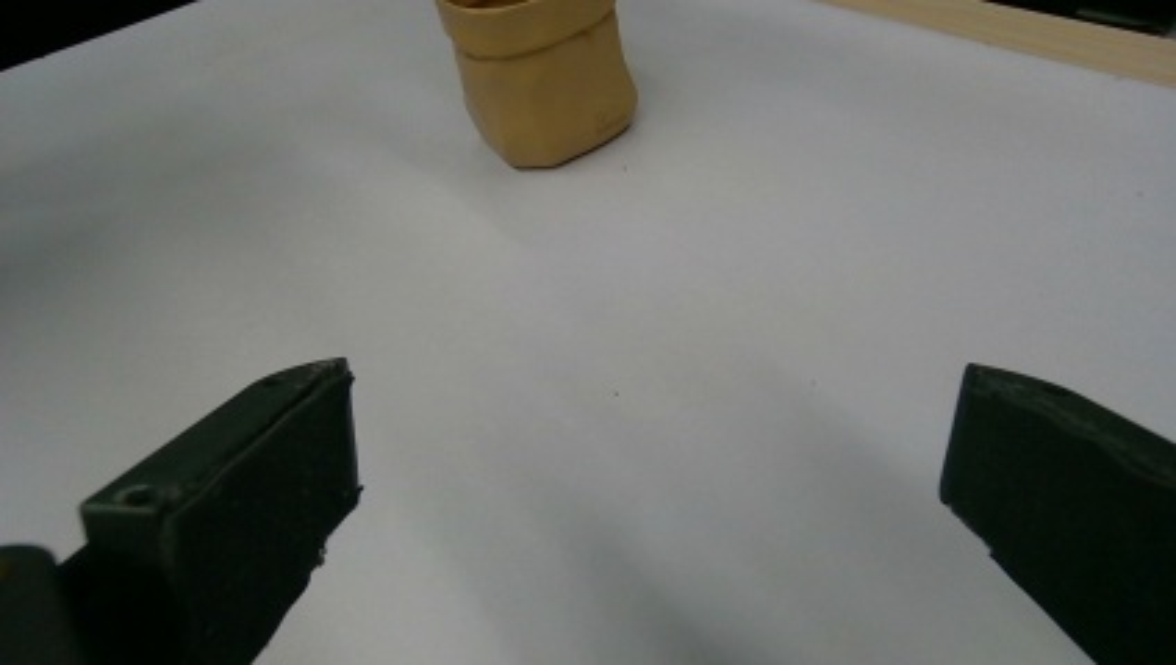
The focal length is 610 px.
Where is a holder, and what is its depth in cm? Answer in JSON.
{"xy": [545, 87], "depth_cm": 26.2}
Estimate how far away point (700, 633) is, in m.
0.158
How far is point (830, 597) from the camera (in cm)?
15.8
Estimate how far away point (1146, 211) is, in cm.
22.3
